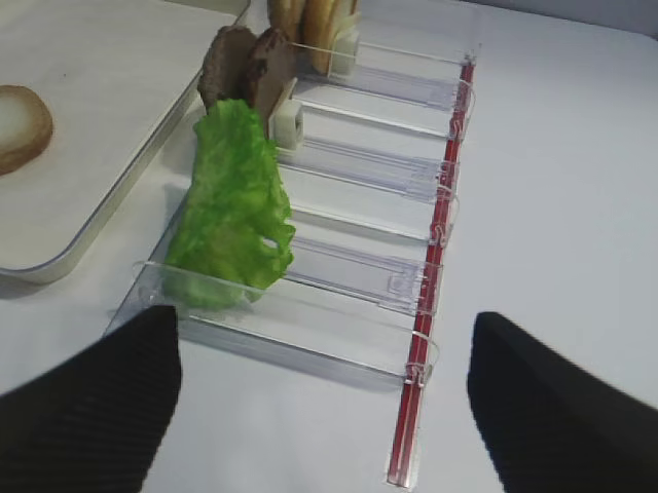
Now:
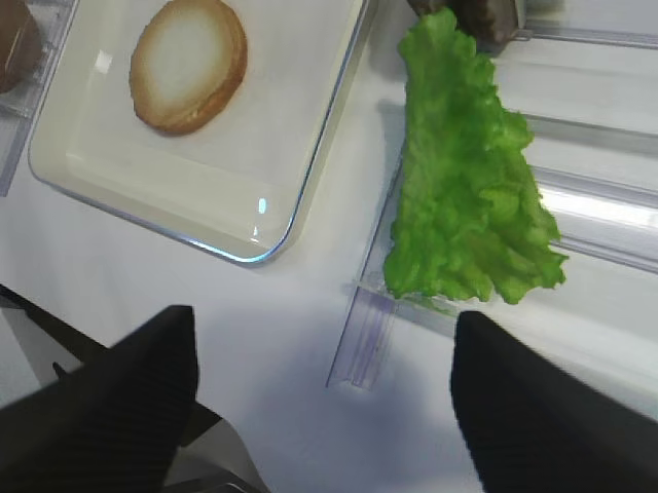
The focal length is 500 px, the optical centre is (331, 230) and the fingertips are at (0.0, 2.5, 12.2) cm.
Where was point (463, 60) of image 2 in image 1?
[241, 115]
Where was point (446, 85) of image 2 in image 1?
[227, 133]
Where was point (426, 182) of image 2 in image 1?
[207, 190]
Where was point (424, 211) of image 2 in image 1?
[203, 207]
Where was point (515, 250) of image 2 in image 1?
[264, 235]
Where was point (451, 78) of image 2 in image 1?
[232, 129]
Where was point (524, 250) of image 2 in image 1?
[269, 233]
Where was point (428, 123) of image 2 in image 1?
[211, 159]
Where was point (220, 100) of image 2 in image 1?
[15, 161]
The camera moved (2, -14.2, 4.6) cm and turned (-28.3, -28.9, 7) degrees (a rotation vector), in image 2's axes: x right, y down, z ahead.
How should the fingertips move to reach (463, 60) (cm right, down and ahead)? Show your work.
In image 1: (241, 115)
Lens distortion: small
Without the rotation = (241, 115) rotated by (28.3, 28.9, -7) degrees = (480, -225)
Shift in y = -225 - 60 = -285 px
Pixels from centre = -225 - 230 = -455 px
Depth = (focal length * move down - pixels from centre * move ahead) / shift = (500 * (-14.2) - (-455) * 4.6) / (-285) = (-7100 - (-2093)) / (-285) = -5007 / (-285) = 17.6 cm
Right of the camera = (x - centre x) * depth / focal length = (463 - 331) * 17.6 / 500 = 4.6 cm
Down from the camera = (y - centre y) * depth / focal length = (60 - 230) * 17.6 / 500 = -6.0 cm
Offset = (right, down, depth) - fingertips = (4.6, -6.0, 17.6) - (0.0, 2.5, 12.2) = (4.6, -8.5, 5.4) cm
Would closing now pinch that exact spot? no
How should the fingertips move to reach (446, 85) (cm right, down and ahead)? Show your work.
In image 1: (227, 133)
Lens distortion: small
Without the rotation = (227, 133) rotated by (28.3, 28.9, -7) degrees = (464, -188)
Shift in y = -188 - 85 = -273 px
Pixels from centre = -188 - 230 = -418 px
Depth = (focal length * move down - pixels from centre * move ahead) / shift = (500 * (-14.2) - (-418) * 4.6) / (-273) = (-7100 - (-1922.8)) / (-273) = -5177.2 / (-273) = 19.0 cm
Right of the camera = (x - centre x) * depth / focal length = (446 - 331) * 19.0 / 500 = 4.4 cm
Down from the camera = (y - centre y) * depth / focal length = (85 - 230) * 19.0 / 500 = -5.5 cm
Offset = (right, down, depth) - fingertips = (4.4, -5.5, 19.0) - (0.0, 2.5, 12.2) = (4.4, -8.0, 6.8) cm
Would closing now pinch that exact spot? no
